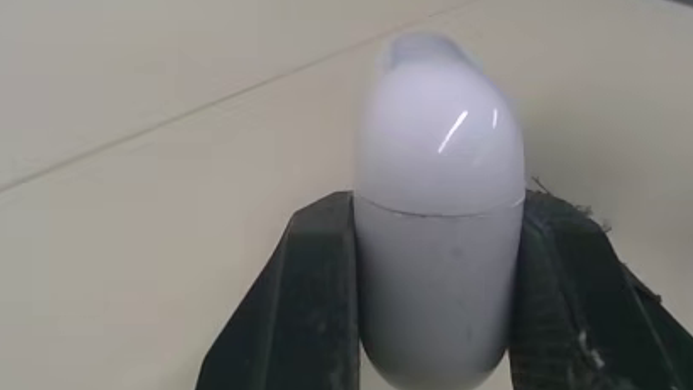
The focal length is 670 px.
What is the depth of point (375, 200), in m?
0.08
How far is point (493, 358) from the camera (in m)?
0.08
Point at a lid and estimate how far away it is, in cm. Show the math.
Pixel: (437, 131)
Opposite edges: (361, 124), (517, 124)
Apparent span = 517 - 361 = 156 px
Actual span: about 1.8 cm
Distance = focal length * actual span / apparent span = 670 * 1.8 / 156 = 7.7 cm
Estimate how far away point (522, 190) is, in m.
0.08
